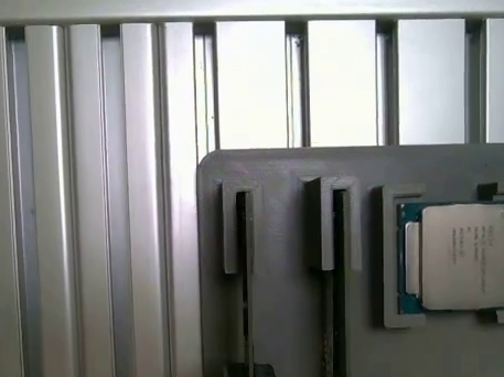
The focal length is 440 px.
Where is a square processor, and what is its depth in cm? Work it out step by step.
Position in the image: (460, 250)
Edge pixels: (460, 203), (463, 310)
Size in pixels = sqrt((463 - 460)^2 + (310 - 203)^2) = 107 px
Real size ≈ 4.3 cm
Depth = focal length * real size / size in pixels = 440 * 4.3 / 107 = 17.7 cm
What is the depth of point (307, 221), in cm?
18.2
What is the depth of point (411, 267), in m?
0.17
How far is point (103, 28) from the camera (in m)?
0.18
